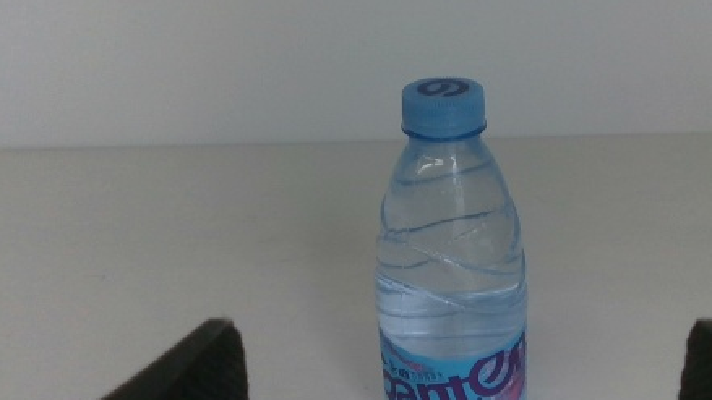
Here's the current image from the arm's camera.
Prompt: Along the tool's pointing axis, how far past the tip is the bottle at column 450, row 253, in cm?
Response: about 14.3 cm

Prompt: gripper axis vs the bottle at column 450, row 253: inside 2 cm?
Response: no

